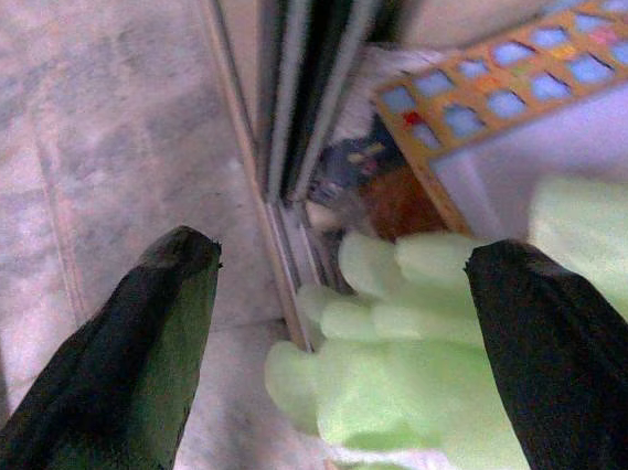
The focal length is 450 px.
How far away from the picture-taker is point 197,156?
720 mm

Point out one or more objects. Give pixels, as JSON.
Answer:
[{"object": "wardrobe track", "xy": [290, 236]}, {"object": "light green cloth", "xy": [427, 381]}]

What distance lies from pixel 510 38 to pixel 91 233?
0.62 meters

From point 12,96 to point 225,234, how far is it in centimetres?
42.8

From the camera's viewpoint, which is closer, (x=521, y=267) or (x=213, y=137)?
(x=521, y=267)

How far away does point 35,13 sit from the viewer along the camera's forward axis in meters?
0.76

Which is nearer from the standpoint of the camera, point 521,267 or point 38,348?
point 521,267

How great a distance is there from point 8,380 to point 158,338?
717mm

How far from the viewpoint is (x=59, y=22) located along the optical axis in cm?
75.9

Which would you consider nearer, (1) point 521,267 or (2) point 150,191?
(1) point 521,267

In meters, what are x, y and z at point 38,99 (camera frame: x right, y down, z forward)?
(-0.456, -0.224, 0.726)

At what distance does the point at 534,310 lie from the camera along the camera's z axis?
2.97 inches

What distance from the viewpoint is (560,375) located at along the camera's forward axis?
6.9 cm

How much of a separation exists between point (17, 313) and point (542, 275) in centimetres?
75.1

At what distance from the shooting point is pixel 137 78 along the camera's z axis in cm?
74.6

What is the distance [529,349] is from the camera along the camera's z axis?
0.08m

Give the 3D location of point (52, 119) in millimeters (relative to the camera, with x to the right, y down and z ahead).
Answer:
(-428, -189, 720)

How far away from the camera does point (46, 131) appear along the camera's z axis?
2.347 feet
